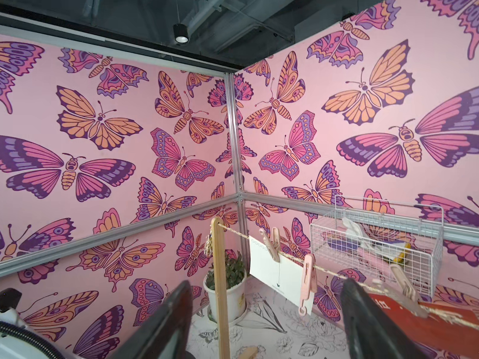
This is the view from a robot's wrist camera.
**Question:** Is the pink clothespin at (308, 277) leftwards compared to the claw? (yes/no)
**Answer:** No.

**Question:** Please estimate how far the pink clothespin at (308, 277) lies ahead of the gripper tips along its pointing axis.
**Answer:** 0.141 m.

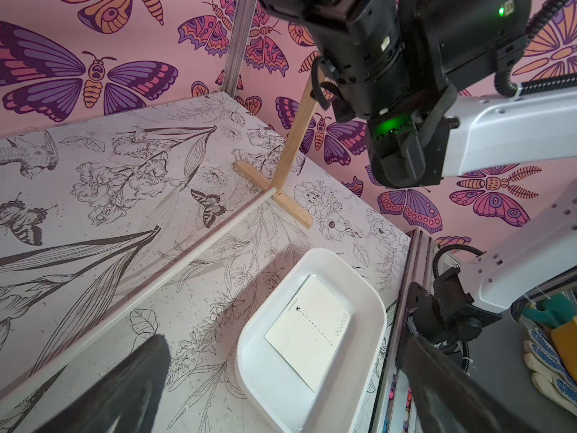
**Question:** Is the thin white dowel leftwards compared to the claw? (yes/no)
**Answer:** Yes.

**Question:** Please estimate how far the thin white dowel lies ahead of the gripper tips along its pointing axis.
**Answer:** 0.084 m.

